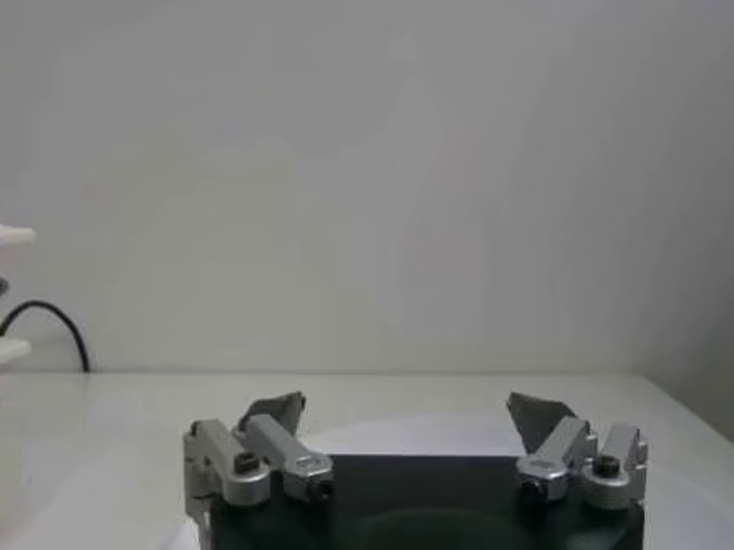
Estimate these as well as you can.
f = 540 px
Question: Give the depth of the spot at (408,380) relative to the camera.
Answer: ~23.5 in

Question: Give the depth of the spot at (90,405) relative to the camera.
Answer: ~21.3 in

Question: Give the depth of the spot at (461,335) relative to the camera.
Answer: ~23.9 in

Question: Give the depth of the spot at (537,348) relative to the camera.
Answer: ~24.0 in

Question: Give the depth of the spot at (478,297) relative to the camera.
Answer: ~23.6 in

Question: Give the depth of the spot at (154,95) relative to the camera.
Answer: ~22.4 in

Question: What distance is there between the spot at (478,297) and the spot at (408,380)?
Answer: ~4.7 in

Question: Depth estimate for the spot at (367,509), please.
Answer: ~5.4 in

